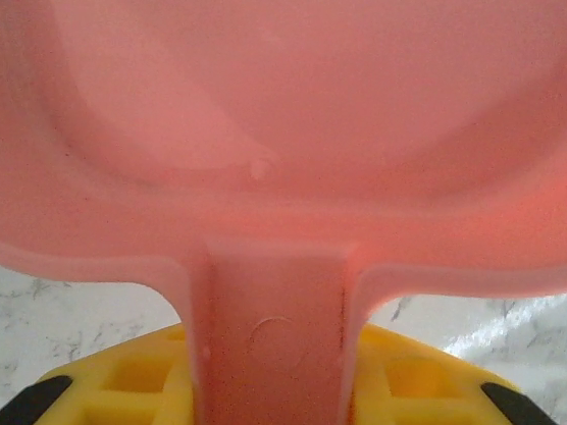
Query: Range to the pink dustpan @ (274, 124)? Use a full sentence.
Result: The pink dustpan @ (274, 124) lies at roughly 0.086 metres from the camera.
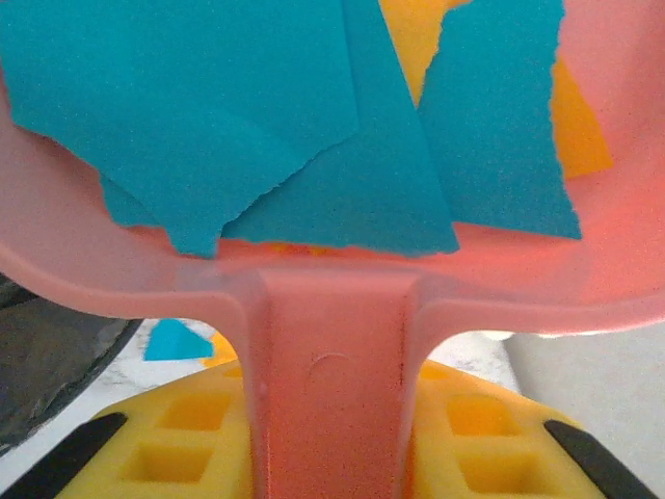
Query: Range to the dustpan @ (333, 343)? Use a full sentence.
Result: The dustpan @ (333, 343) lies at roughly 0.061 metres from the camera.
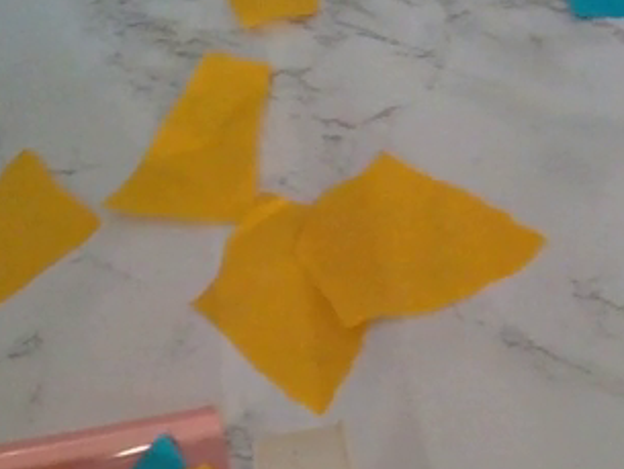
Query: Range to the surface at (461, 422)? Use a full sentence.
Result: The surface at (461, 422) lies at roughly 0.247 metres from the camera.
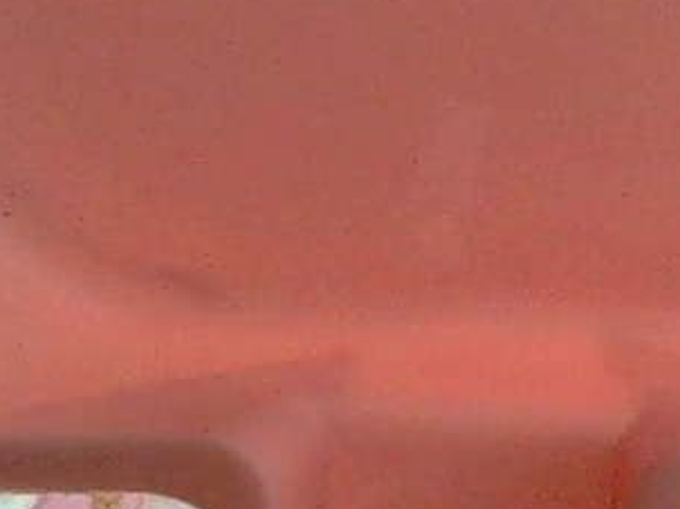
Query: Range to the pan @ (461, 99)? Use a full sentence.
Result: The pan @ (461, 99) lies at roughly 0.081 metres from the camera.
